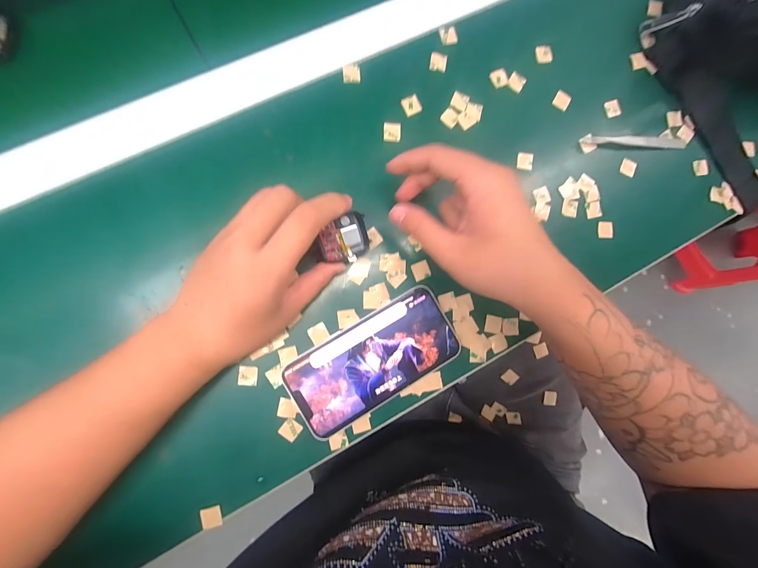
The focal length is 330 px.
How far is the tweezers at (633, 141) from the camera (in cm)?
33.0
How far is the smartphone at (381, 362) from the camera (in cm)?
28.3
